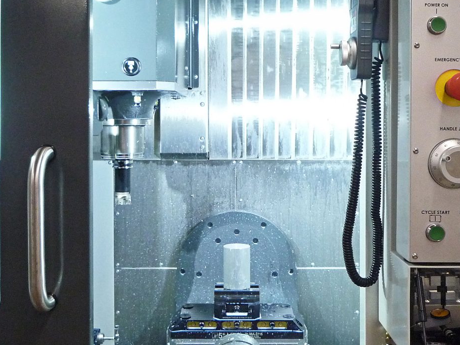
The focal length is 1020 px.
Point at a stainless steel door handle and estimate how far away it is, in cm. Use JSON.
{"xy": [38, 229], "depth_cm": 166.6}
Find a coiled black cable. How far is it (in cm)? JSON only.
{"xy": [356, 181], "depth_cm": 165.5}
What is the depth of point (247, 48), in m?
2.201
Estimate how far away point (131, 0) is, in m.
1.872
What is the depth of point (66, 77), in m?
1.692
